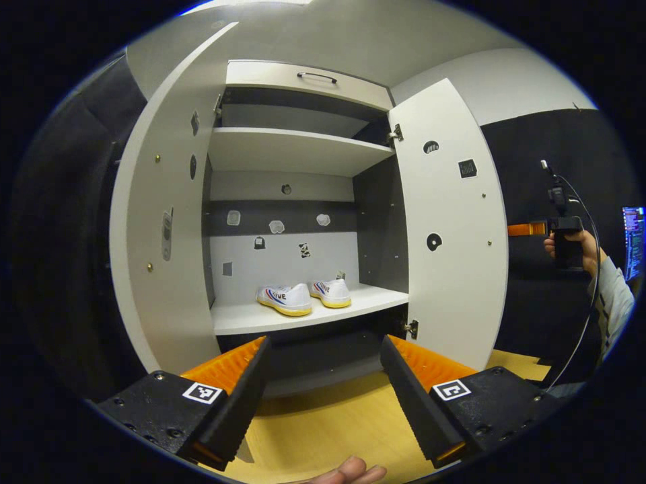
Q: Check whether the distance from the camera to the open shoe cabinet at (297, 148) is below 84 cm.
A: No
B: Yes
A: B: Yes
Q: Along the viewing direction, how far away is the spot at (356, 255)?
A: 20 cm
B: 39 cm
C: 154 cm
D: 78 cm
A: D: 78 cm
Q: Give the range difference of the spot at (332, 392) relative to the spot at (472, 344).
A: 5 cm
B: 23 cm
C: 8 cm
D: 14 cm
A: D: 14 cm
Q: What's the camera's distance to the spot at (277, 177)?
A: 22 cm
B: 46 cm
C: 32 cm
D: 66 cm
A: D: 66 cm
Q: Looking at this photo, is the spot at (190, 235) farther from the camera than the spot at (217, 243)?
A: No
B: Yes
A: A: No
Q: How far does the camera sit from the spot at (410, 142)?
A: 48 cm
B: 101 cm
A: A: 48 cm
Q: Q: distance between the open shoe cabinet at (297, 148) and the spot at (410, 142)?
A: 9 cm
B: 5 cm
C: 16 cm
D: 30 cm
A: D: 30 cm
